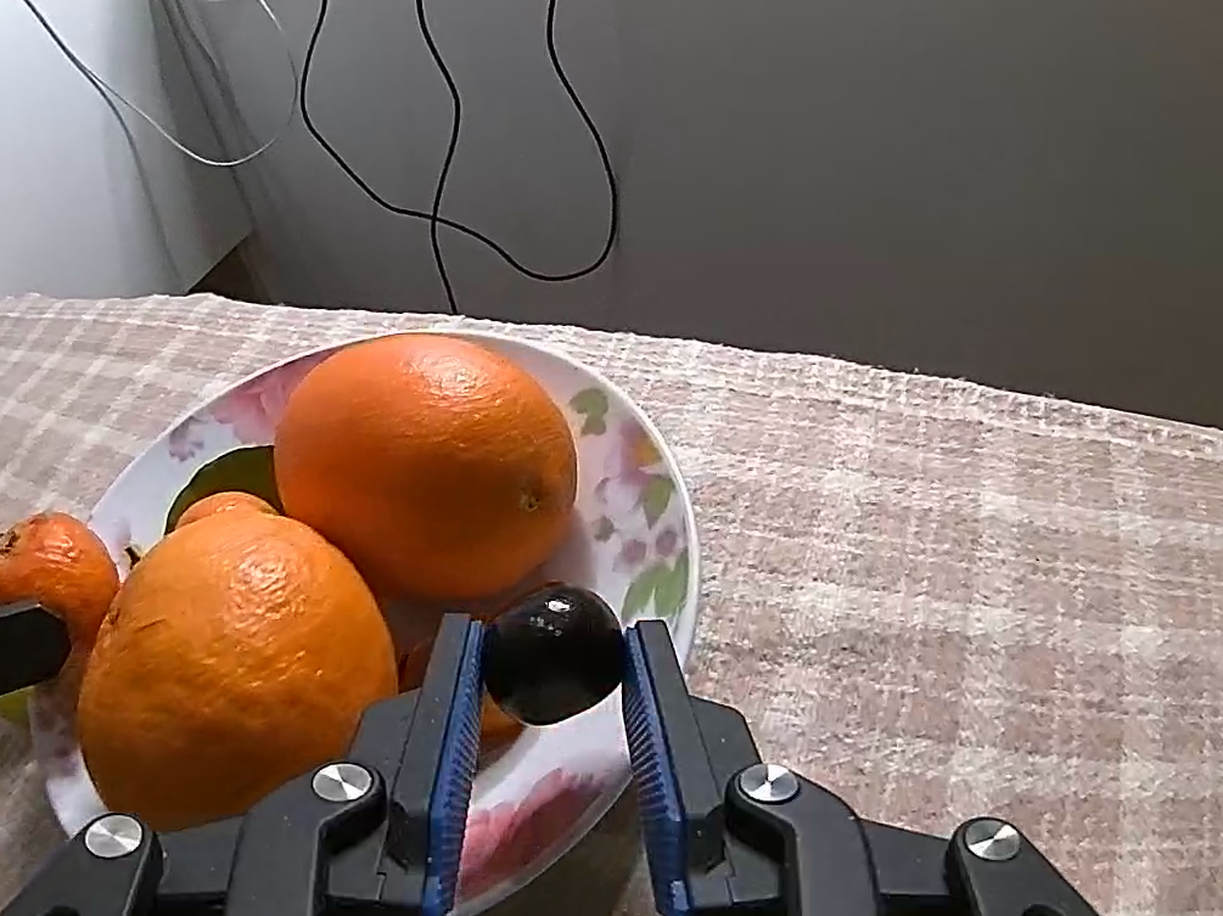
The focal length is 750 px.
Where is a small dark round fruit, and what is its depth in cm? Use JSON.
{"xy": [554, 652], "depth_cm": 11.1}
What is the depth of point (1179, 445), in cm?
17.9
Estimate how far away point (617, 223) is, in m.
0.55
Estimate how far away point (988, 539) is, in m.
0.18
